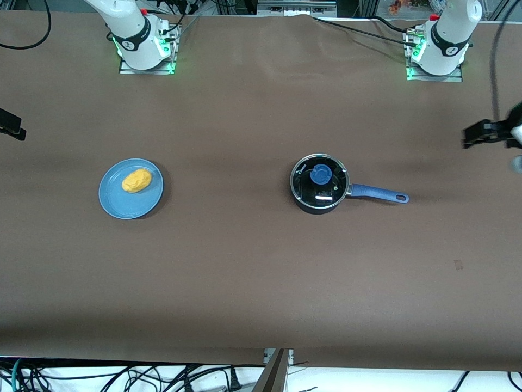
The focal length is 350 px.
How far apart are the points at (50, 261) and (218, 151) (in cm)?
59.4
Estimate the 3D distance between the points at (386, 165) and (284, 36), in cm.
60.6
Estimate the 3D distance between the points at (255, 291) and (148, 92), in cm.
77.7
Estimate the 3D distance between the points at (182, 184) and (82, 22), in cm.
77.3
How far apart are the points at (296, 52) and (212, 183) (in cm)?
56.3
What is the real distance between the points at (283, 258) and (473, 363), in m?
0.59
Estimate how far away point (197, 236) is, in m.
1.07
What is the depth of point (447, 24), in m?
1.07
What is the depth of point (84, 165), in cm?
114.3
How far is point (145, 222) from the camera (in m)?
1.08
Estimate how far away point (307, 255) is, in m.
1.05
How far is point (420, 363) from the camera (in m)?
0.96
